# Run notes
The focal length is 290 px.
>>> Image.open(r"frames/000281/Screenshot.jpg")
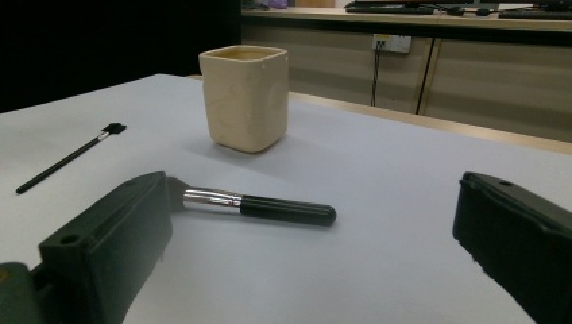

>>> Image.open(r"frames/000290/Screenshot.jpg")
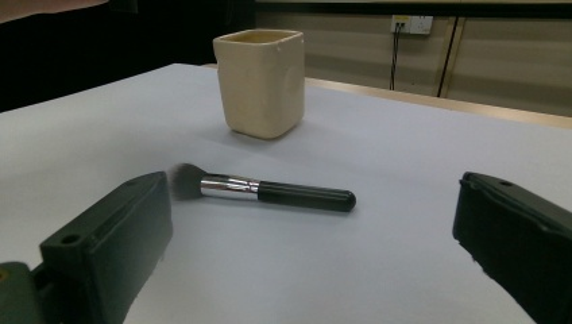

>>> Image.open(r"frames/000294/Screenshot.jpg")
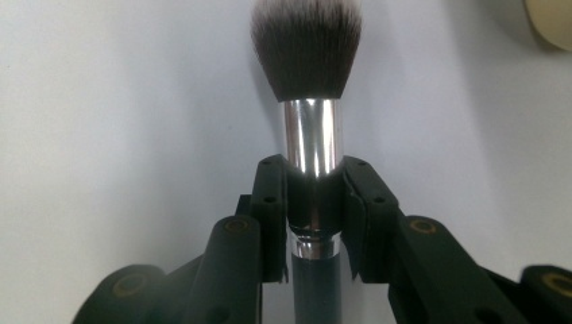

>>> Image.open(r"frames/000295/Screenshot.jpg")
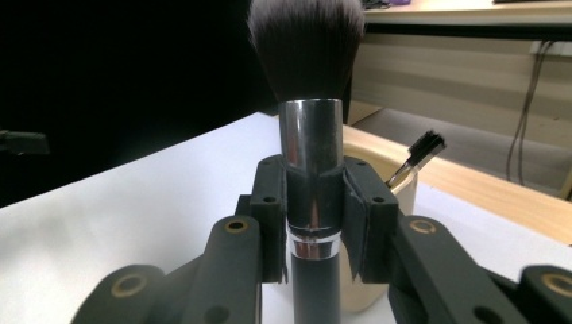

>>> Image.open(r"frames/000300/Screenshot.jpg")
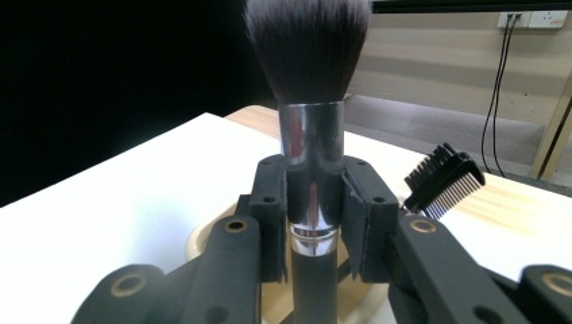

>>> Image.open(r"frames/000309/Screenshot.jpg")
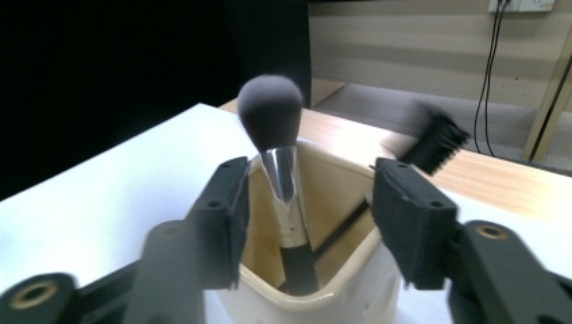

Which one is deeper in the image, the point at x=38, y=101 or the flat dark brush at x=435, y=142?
The point at x=38, y=101
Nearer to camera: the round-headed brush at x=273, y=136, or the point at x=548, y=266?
The round-headed brush at x=273, y=136
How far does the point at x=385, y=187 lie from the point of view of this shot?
0.088 meters
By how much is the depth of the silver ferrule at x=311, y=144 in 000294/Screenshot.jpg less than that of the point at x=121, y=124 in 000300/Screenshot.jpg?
0.656 meters
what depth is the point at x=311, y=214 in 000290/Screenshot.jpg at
0.240 meters
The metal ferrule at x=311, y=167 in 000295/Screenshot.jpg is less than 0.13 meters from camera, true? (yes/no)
Yes
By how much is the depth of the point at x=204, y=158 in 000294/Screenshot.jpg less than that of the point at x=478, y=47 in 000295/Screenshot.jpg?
1.047 meters
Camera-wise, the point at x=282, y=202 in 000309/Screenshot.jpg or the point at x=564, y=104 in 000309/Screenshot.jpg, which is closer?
The point at x=282, y=202 in 000309/Screenshot.jpg
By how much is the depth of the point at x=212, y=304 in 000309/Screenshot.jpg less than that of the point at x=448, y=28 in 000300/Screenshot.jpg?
0.901 meters
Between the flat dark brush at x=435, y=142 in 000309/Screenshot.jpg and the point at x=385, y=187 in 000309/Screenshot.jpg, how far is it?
0.040 meters
